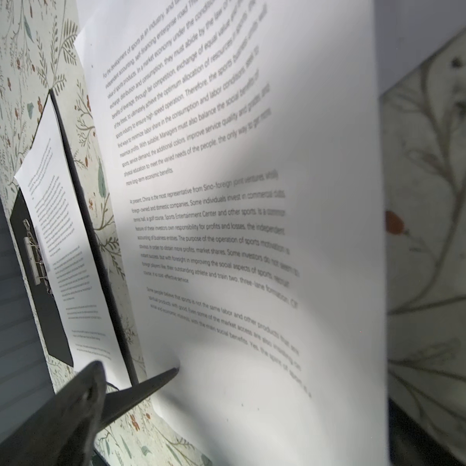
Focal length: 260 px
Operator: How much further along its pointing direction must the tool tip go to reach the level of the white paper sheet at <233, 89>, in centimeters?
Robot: 6.0 centimeters
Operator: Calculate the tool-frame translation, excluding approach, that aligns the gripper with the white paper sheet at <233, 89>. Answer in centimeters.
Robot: 0.6 centimeters to the right / 8.6 centimeters up
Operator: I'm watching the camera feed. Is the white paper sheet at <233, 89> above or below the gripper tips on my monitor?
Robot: above
